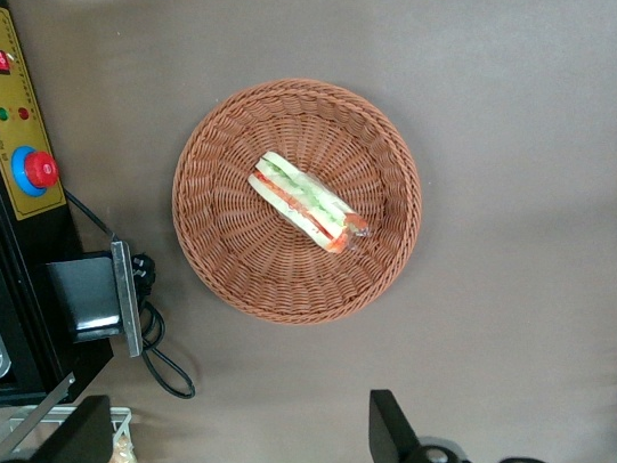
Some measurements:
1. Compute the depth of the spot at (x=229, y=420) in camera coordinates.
66.9 cm.
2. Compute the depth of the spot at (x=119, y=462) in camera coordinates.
65.6 cm.
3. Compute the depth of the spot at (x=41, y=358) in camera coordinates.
50.3 cm.
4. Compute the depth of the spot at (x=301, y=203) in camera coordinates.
47.8 cm.
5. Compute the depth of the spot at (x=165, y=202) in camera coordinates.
58.2 cm.
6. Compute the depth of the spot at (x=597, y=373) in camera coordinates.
61.6 cm.
